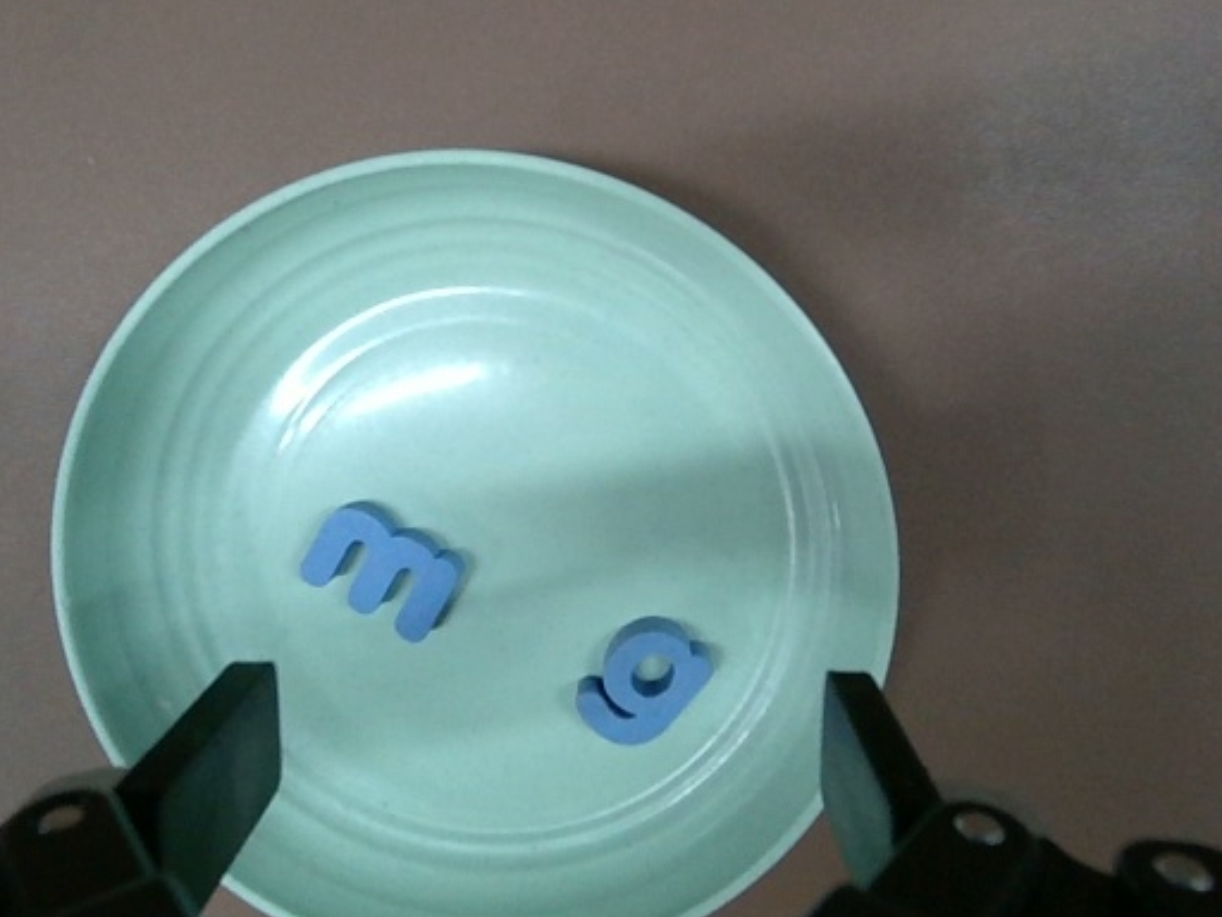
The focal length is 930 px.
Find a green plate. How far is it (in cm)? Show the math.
Position in the image: (504, 349)
Edges: (53, 539), (893, 539)
Size in the image = 893 - 53 = 840 px
Actual size ≈ 19.7 cm
Depth = focal length × actual size / size in the image = 930 × 19.7 / 840 = 21.8 cm
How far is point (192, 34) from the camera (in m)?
0.231
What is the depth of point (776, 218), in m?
0.229
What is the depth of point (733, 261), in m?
0.205
